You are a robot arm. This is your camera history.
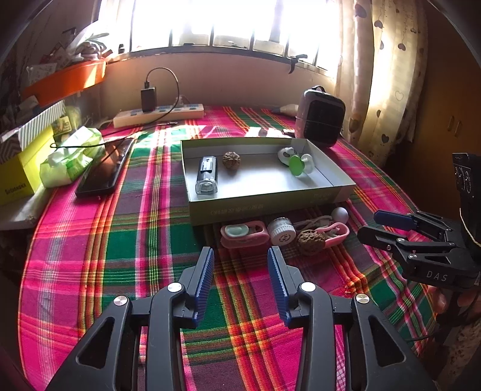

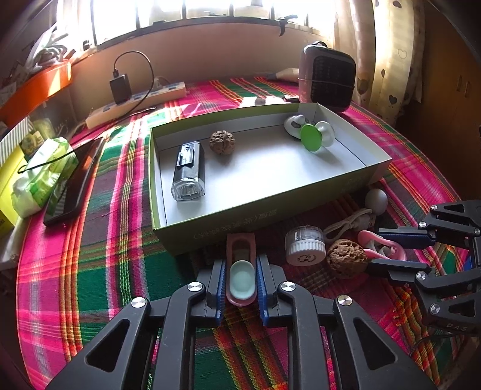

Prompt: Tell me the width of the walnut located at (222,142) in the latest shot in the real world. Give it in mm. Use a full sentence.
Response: The true width of the walnut located at (222,142) in the latest shot is 26 millimeters.

